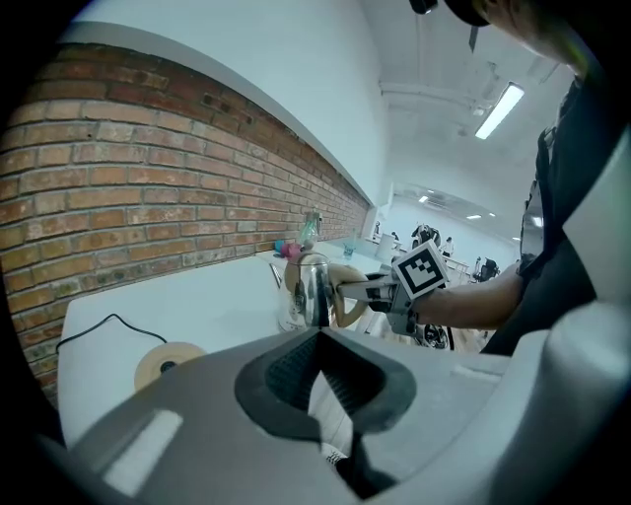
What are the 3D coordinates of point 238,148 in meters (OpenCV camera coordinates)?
(-0.330, -0.425, 0.492)

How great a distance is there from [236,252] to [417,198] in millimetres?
6559

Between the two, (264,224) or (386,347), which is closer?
(386,347)

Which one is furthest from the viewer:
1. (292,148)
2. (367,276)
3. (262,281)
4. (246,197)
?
(292,148)

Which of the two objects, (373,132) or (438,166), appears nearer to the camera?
(373,132)

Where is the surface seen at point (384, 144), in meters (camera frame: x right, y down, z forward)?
(1.097, -1.817, 2.065)

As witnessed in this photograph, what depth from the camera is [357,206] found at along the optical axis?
2.287m

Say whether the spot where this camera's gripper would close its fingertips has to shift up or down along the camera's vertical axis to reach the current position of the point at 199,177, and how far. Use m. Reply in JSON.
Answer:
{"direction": "up", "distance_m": 0.321}

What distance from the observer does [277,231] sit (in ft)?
2.896

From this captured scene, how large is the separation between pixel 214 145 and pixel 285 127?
410mm

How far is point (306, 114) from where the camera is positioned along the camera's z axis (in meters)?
0.550

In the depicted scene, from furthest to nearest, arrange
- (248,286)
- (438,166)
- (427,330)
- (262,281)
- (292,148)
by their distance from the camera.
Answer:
(438,166), (427,330), (292,148), (262,281), (248,286)

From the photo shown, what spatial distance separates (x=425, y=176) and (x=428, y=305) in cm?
338.7

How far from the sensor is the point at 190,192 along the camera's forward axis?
0.404 m

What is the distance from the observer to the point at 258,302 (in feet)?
1.430

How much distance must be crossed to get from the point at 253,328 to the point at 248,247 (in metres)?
0.490

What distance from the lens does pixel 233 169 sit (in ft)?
1.683

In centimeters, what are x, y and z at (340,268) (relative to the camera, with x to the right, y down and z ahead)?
(4.6, 3.5, 30.9)

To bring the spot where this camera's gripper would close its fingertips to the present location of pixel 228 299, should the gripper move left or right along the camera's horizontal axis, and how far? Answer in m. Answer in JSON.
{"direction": "left", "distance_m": 0.287}

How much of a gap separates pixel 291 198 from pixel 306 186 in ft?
0.563

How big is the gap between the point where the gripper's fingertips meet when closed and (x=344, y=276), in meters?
0.198

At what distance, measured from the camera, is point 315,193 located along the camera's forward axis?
3.697 feet

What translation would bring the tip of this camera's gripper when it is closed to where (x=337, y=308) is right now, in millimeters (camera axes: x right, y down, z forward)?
(32, 67, 196)

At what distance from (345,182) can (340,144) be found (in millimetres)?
664

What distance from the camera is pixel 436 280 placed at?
7.26 inches

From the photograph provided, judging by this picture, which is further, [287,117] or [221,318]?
[287,117]

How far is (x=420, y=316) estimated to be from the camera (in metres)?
0.223
